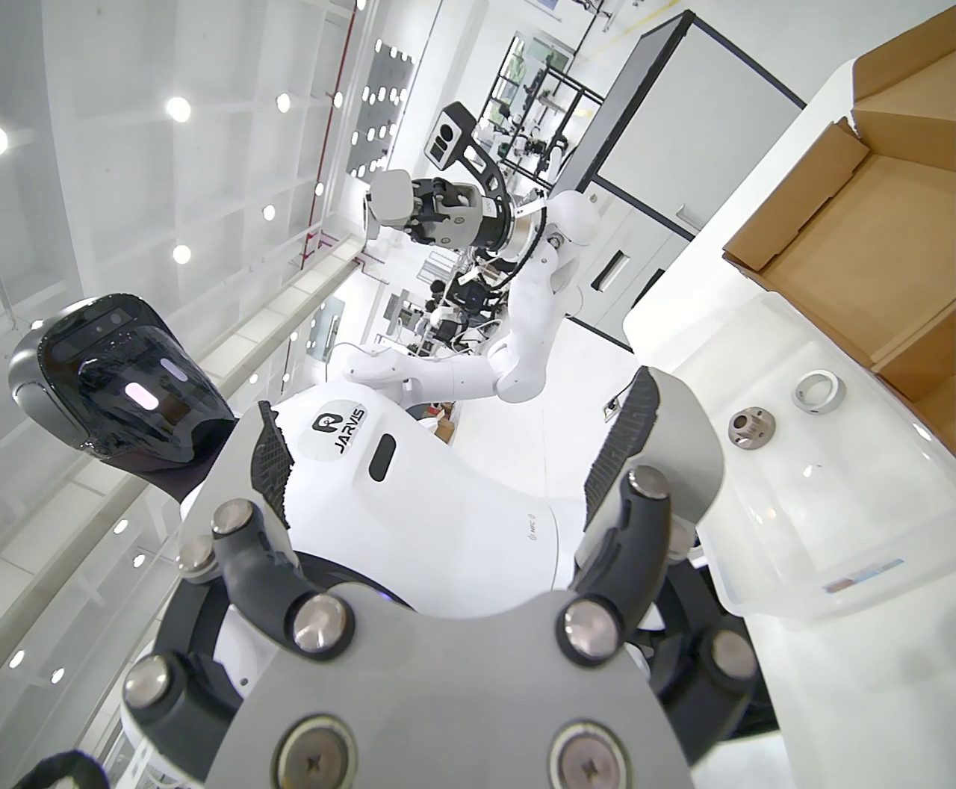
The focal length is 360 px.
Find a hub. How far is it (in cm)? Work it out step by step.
Location: (751, 430)
Edge pixels: (752, 407), (752, 450)
Size in pixels = 450 - 407 = 43 px
Actual size ~ 5.3 cm
Depth = focal length * actual size / size in pixels = 360 * 5.3 / 43 = 44.4 cm
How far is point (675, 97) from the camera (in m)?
0.746
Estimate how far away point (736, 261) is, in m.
0.529
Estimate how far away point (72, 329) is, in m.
0.360
